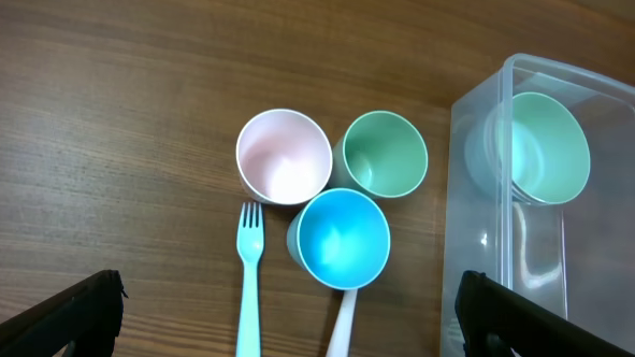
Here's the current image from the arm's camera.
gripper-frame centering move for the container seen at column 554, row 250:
Right 312mm, down 199mm
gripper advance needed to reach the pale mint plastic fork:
194mm
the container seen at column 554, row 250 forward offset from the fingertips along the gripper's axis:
253mm
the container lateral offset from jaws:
Right 312mm
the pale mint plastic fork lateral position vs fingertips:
Left 37mm
